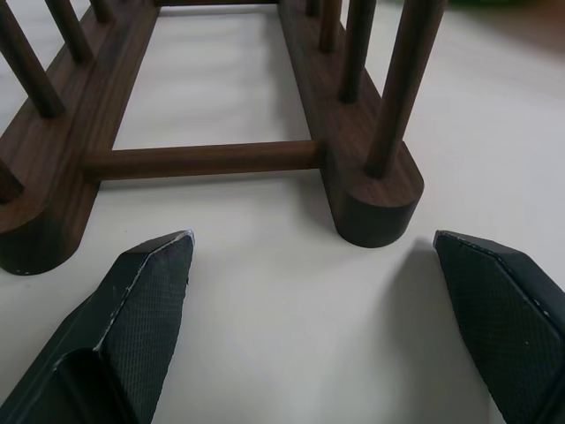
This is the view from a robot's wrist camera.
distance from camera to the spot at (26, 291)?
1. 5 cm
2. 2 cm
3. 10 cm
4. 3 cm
3. 10 cm

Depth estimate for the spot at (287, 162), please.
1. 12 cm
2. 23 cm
1. 12 cm

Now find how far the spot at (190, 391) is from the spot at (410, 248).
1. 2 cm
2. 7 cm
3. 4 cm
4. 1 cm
2. 7 cm

